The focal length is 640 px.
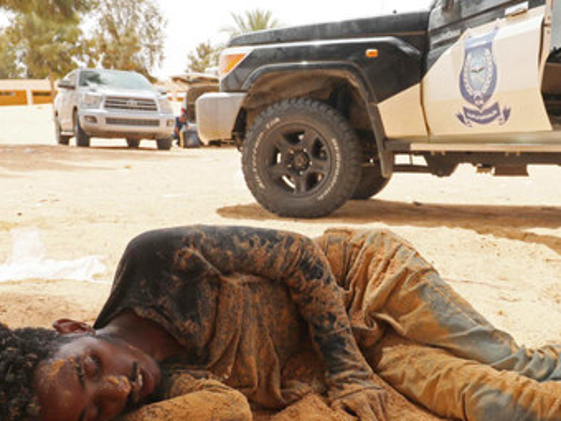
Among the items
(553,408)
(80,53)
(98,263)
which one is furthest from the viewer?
(80,53)

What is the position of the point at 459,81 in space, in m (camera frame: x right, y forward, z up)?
(1.50, 5.30, 1.07)

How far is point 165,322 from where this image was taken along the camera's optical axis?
6.81ft

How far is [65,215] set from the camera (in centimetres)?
622

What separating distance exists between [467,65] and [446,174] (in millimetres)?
1111

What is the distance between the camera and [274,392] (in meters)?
2.22

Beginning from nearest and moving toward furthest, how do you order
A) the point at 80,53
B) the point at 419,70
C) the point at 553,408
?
1. the point at 553,408
2. the point at 419,70
3. the point at 80,53

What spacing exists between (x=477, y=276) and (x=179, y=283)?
2.40m

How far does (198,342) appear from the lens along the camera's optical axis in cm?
211

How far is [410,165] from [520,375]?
4.10 metres

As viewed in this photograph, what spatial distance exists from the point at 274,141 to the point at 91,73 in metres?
11.4

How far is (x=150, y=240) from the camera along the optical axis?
2.14 m

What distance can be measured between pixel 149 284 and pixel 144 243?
14cm

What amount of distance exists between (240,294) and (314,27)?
4280 mm

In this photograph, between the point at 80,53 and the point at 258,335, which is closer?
the point at 258,335

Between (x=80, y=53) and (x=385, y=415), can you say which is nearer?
(x=385, y=415)

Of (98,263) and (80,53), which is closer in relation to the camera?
(98,263)

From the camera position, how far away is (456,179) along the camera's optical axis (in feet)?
31.5

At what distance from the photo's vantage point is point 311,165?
19.5ft

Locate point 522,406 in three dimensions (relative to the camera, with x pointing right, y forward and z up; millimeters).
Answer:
(803, 2017, -652)

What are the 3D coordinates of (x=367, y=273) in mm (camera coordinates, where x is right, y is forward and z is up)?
(346, 2516, -250)

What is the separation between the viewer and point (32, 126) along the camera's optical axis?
24.6 metres

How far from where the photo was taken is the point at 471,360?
2.24 m
